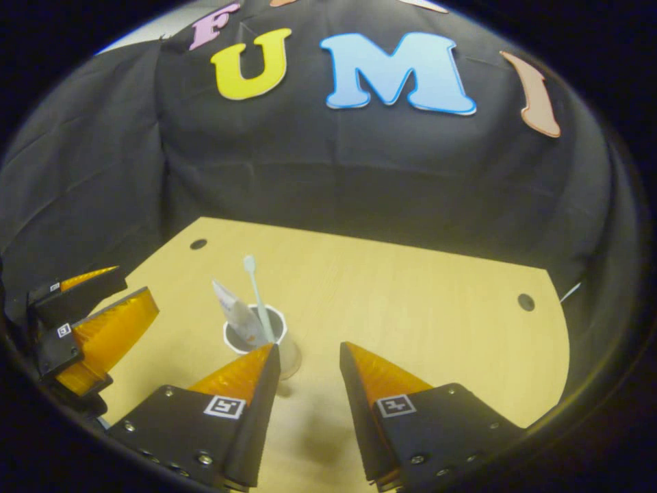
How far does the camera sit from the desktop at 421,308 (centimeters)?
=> About 35.8 cm from the camera.
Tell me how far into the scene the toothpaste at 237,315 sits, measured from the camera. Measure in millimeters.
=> 210 mm.
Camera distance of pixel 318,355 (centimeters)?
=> 29.9 cm or so.
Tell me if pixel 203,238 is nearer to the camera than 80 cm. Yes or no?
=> yes
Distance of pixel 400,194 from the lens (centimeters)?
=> Around 49.3 cm.
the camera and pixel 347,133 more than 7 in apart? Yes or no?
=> yes
